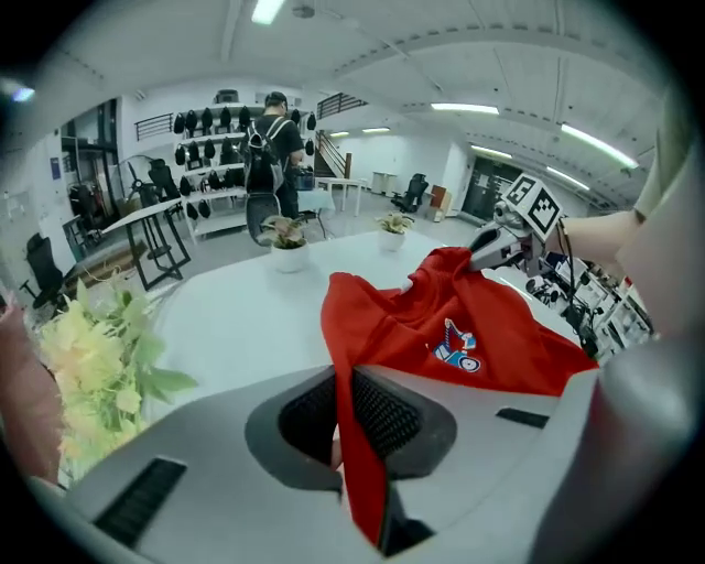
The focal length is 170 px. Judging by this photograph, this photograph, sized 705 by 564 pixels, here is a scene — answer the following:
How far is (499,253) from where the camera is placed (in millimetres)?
206

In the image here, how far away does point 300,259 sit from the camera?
254mm

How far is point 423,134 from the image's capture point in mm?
3812

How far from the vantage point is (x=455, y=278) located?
0.198 m

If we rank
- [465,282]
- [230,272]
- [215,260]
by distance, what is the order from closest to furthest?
[465,282] < [230,272] < [215,260]

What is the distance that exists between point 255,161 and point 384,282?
4.648ft

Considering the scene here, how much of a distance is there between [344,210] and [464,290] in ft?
13.456

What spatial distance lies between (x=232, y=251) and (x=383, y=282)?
7.672 ft

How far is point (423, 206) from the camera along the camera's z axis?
4.528 metres

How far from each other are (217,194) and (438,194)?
209.14 inches

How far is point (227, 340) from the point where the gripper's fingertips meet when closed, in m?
0.148

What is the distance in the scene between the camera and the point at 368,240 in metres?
0.406

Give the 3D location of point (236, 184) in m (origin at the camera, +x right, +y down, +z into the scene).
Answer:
(-1.681, -1.454, 1.978)

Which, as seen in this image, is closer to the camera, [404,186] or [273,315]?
[273,315]

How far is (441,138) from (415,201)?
270.0cm

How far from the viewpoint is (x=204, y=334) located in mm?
150

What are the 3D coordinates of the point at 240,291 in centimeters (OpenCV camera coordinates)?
(-15.7, 1.4, 21.4)

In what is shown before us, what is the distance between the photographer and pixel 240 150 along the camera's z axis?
1695mm

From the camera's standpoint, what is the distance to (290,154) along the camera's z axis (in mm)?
1114

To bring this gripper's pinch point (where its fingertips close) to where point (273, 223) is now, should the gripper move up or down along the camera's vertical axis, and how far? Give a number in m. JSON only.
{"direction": "up", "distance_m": 0.143}

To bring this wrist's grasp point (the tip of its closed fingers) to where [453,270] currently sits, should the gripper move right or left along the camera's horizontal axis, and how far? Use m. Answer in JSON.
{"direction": "right", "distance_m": 0.133}

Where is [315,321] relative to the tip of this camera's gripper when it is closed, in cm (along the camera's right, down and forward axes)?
(-4.9, -0.6, 8.5)

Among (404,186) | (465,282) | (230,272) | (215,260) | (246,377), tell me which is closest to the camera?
(246,377)

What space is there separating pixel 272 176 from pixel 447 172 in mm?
5239

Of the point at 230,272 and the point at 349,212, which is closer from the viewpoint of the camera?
the point at 230,272

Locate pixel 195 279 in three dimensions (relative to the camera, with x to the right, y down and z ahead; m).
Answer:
(-0.255, -0.004, 0.217)
